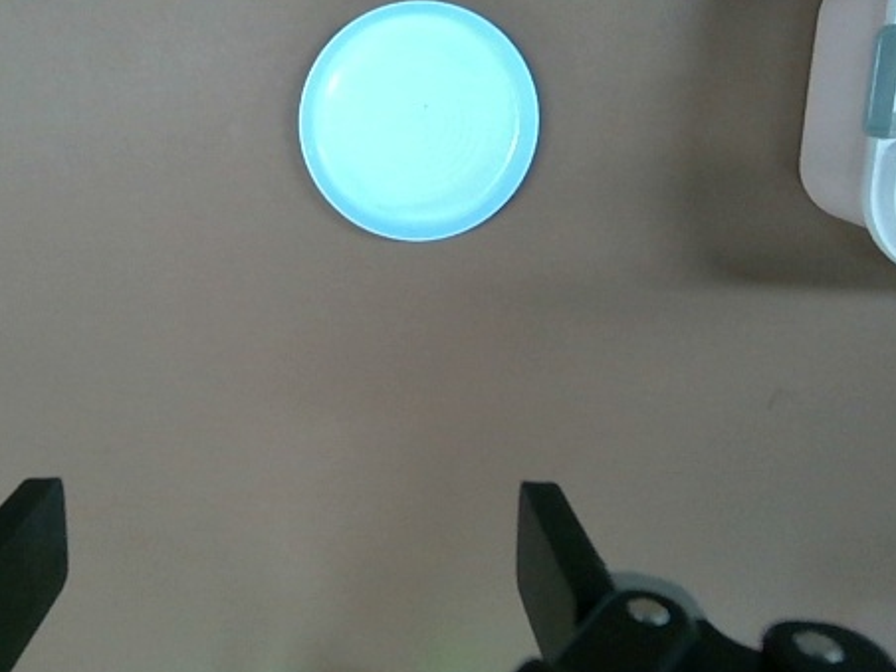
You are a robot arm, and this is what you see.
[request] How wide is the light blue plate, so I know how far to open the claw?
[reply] 18.5 centimetres
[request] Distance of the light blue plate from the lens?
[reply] 60.6 centimetres
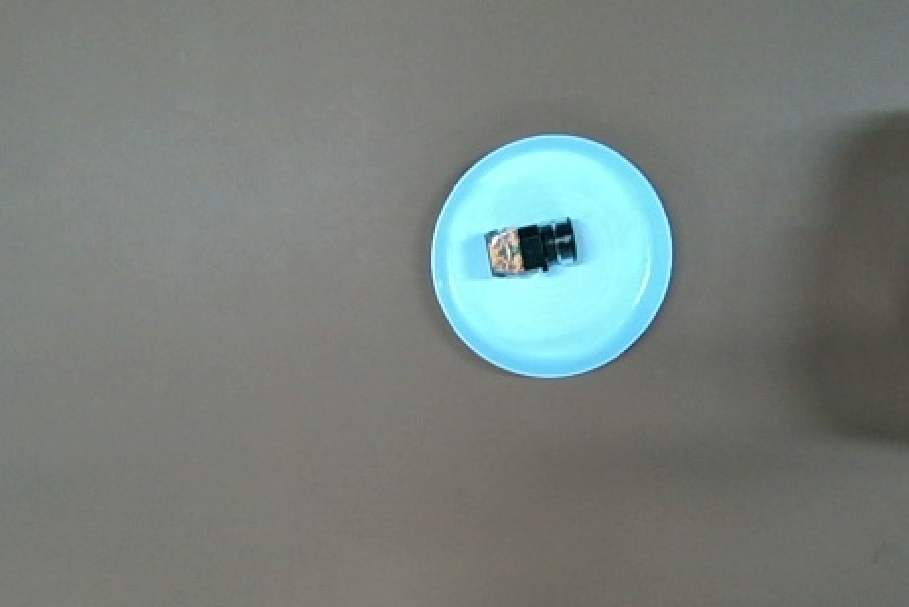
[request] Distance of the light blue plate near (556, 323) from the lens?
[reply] 61.5 centimetres
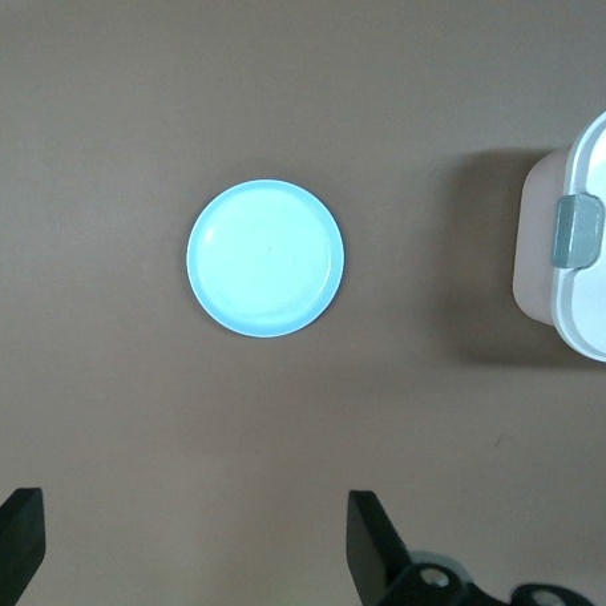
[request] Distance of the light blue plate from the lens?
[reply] 62.0 centimetres
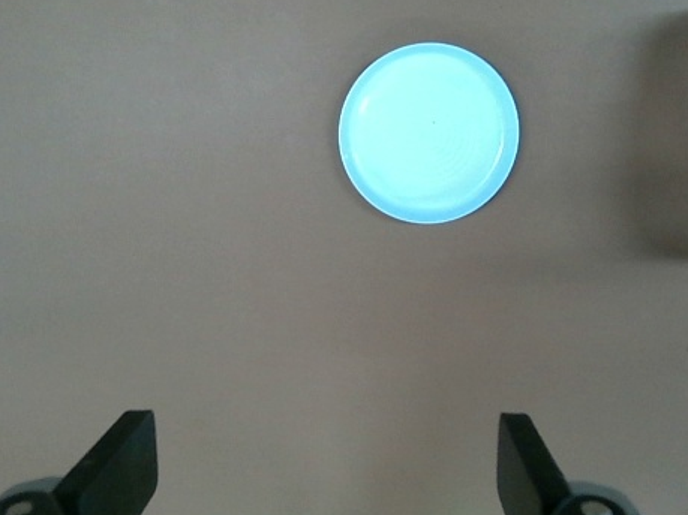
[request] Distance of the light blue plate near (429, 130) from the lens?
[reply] 61.0 centimetres
